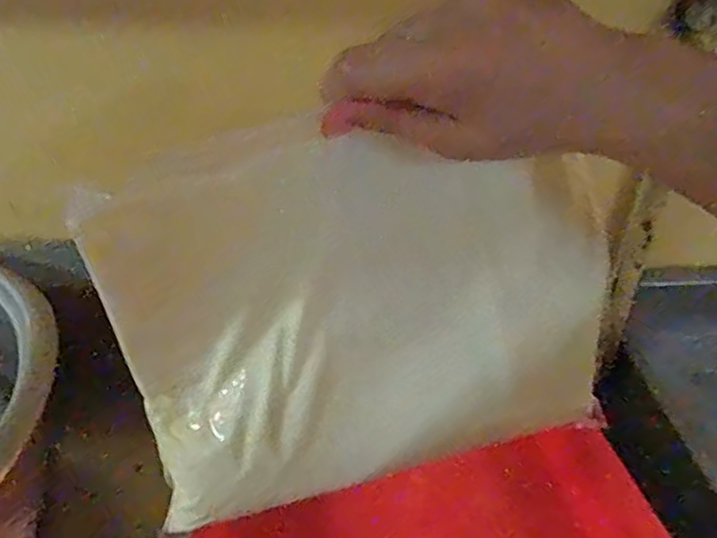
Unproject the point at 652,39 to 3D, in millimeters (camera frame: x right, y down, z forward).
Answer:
(184, -144, 385)

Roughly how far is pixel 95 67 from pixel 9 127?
11.1 cm

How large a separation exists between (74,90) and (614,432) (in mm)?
651

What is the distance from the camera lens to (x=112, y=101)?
57.6 cm

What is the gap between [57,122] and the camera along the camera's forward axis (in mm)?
585

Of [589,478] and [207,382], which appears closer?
[207,382]

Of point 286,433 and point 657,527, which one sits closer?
point 286,433

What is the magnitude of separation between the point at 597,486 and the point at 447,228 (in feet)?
1.021

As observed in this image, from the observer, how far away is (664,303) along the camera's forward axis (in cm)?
76.1

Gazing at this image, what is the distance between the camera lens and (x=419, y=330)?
0.314 metres

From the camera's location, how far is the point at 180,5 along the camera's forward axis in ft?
1.783

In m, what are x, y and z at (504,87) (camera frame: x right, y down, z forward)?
(0.127, -0.159, 0.534)

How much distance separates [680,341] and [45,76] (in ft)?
2.627

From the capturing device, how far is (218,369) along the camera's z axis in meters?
0.301

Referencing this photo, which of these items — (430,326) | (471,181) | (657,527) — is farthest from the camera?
(657,527)

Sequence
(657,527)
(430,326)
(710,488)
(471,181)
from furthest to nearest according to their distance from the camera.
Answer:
(710,488)
(657,527)
(430,326)
(471,181)

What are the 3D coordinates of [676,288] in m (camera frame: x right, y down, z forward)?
(0.367, 0.022, 0.728)

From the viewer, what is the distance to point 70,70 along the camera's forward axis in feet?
1.840

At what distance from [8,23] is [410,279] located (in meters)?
0.477

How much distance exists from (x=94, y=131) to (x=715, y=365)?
0.795 metres

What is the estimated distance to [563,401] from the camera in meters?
0.390

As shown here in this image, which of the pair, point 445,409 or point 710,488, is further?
point 710,488

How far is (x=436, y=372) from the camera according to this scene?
32.4 centimetres
